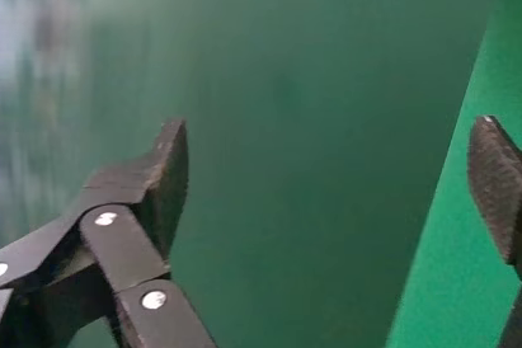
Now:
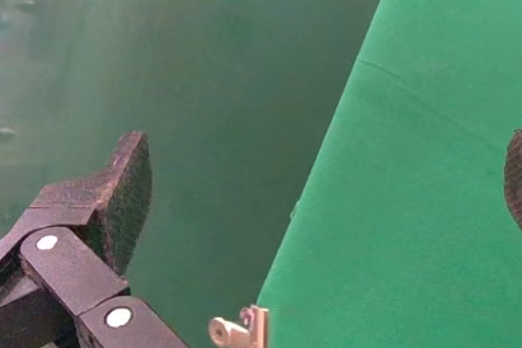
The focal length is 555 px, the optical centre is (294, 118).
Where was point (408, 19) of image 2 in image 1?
[457, 209]
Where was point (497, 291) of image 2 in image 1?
out of view
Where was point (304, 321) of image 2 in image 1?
out of view
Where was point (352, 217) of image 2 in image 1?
out of view
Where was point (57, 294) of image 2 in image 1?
on the gripper
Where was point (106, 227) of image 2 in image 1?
on the gripper
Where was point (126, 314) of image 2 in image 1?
on the gripper
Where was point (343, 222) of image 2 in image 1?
out of view
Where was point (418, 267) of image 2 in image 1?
out of view
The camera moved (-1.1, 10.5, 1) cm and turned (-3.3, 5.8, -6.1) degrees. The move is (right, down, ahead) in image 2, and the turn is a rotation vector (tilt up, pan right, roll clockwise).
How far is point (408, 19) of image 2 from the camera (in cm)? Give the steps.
Same point in image 1: (457, 209)
Lens distortion: small
With the camera's turn undone = (457, 209) rotated by (3.3, -5.8, 6.1) degrees = (388, 188)
Shift in y = 188 - 19 = 169 px
Pixels from centre = 188 - 118 = 70 px
Depth = (focal length × move down - pixels from centre × move ahead) / shift = (555 × 10.5 - 70 × 1) / 169 = (5827.5 - 70) / 169 = 5757.5 / 169 = 34.1 cm
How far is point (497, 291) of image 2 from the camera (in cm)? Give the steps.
Same point in image 1: out of view, so can't triangulate
Estimated depth ≈ 31.4 cm
